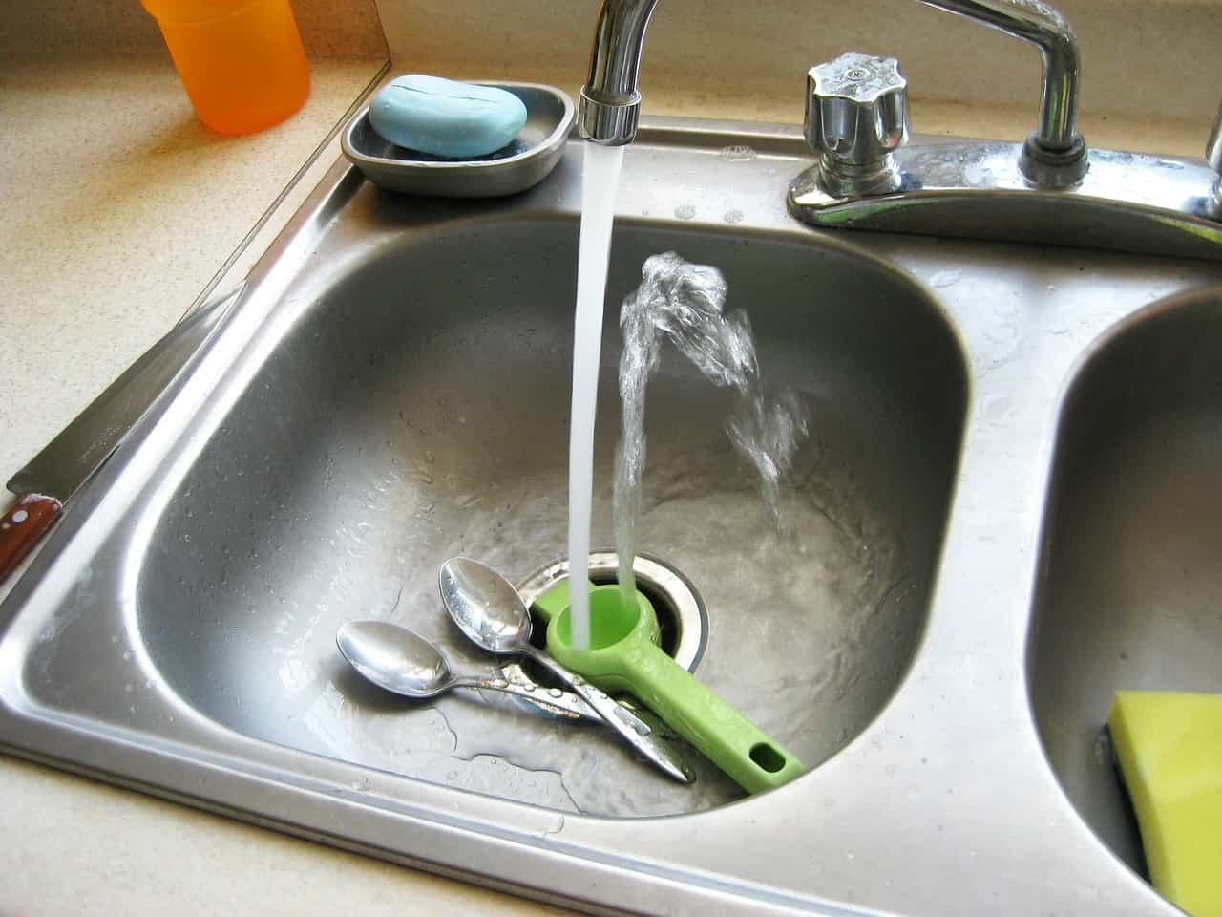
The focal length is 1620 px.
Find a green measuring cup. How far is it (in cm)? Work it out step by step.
Position in the image: (663, 684)
Endpoints: (544, 593), (786, 781)
Size in the image = sqrt((786 - 544)**2 + (781 - 593)**2) = 306 px
Actual size ~ 14.7 cm
Depth = focal length * actual size / size in the image = 1620 * 14.7 / 306 = 77.8 cm
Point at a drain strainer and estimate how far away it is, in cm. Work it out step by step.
Position in the image: (653, 586)
Endpoints: (523, 601), (702, 606)
Size in the image = sqrt((702 - 523)**2 + (606 - 601)**2) = 179 px
Actual size ~ 9.3 cm
Depth = focal length * actual size / size in the image = 1620 * 9.3 / 179 = 84.2 cm
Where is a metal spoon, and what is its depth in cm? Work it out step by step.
Position in the image: (428, 668)
Endpoints: (335, 638), (599, 719)
Size in the image = sqrt((599 - 335)**2 + (719 - 638)**2) = 276 px
Actual size ~ 13.5 cm
Depth = focal length * actual size / size in the image = 1620 * 13.5 / 276 = 79.2 cm
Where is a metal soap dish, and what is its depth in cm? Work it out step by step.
Position in the image: (470, 173)
Endpoints: (357, 168), (567, 136)
Size in the image = sqrt((567 - 357)**2 + (168 - 136)**2) = 212 px
Actual size ~ 11.5 cm
Depth = focal length * actual size / size in the image = 1620 * 11.5 / 212 = 87.9 cm
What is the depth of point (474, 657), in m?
0.821
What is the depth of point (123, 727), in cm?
67.9
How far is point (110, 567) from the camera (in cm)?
73.0
